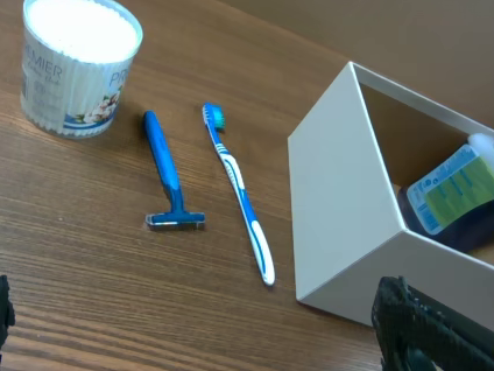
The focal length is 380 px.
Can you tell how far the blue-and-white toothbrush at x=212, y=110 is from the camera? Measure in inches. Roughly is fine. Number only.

14

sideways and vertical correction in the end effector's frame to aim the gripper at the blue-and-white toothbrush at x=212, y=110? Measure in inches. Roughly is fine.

right by 1, then down by 2

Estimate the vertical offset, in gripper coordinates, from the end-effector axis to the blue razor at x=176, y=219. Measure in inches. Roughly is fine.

down by 3

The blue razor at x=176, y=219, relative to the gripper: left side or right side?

left

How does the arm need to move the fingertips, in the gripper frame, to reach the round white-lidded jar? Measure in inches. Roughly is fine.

left by 3, then up by 2, then forward by 8

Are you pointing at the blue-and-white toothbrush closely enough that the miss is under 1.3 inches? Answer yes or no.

No.

